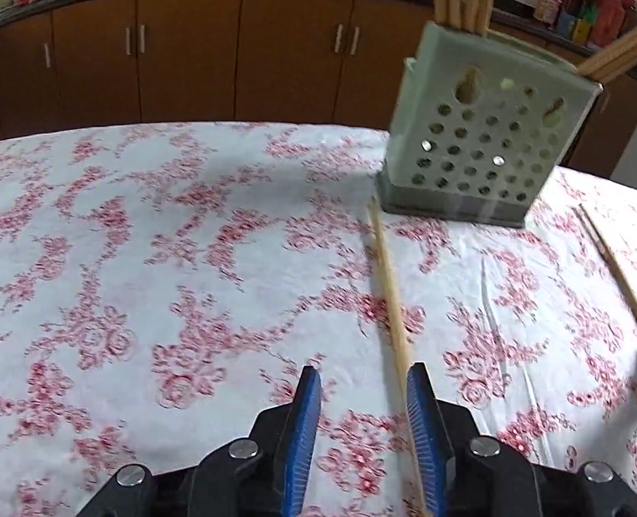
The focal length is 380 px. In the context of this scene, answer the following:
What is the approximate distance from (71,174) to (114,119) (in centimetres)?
127.5

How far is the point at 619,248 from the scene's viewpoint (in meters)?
0.300

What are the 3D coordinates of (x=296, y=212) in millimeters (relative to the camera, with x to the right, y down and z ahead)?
(-15, -33, 267)

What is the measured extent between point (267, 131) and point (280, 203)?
0.109 m

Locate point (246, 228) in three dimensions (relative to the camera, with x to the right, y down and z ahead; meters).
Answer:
(-0.048, -0.020, 0.249)

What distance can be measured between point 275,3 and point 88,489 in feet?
4.415

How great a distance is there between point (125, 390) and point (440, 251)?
0.213 metres

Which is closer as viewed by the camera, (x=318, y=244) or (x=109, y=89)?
(x=318, y=244)

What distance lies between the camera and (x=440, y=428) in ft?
0.270

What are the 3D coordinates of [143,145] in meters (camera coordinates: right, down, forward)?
(-0.162, -0.104, 0.311)

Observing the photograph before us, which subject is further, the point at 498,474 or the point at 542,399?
the point at 542,399

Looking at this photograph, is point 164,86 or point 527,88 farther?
point 164,86

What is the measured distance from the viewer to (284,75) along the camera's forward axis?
49.86 inches

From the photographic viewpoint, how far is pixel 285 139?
0.337 meters

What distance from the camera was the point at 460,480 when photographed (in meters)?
0.066

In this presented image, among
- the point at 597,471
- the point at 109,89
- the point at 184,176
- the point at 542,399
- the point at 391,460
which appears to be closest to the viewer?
the point at 597,471

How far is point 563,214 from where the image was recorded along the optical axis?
0.322 m

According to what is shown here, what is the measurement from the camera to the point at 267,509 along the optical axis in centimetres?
6.4

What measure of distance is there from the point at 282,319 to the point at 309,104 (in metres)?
1.307

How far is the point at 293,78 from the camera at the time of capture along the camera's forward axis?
127.4 cm

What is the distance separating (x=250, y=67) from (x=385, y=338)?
1296 millimetres

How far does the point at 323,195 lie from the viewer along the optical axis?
0.939 feet

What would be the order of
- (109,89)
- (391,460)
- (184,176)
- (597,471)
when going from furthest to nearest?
(109,89)
(184,176)
(391,460)
(597,471)
